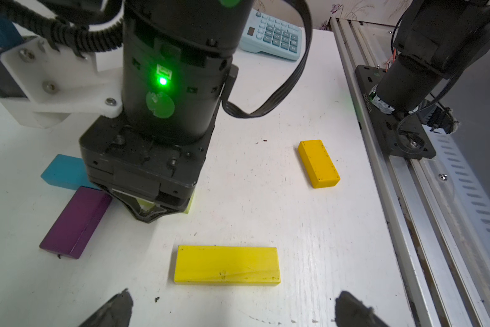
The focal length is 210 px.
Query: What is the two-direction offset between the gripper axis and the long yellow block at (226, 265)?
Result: Left by 0.5 cm, then down by 5.3 cm
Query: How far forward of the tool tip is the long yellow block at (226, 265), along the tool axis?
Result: 7.0 cm
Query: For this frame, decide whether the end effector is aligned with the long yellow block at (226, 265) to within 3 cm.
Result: Nope
